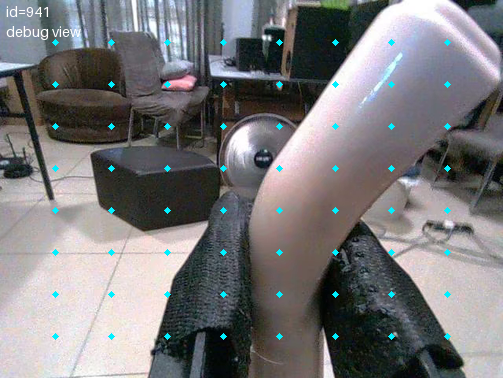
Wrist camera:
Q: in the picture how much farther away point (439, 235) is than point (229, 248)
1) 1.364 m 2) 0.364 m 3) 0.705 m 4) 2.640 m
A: 1
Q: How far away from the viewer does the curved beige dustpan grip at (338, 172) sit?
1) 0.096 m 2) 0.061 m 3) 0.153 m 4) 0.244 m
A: 2
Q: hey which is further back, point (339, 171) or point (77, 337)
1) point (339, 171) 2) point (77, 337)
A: 2
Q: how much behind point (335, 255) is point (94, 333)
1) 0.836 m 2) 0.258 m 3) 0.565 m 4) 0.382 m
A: 1
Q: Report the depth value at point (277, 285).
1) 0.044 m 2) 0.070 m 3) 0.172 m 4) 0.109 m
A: 2
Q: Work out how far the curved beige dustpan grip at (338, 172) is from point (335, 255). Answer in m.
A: 0.018 m.
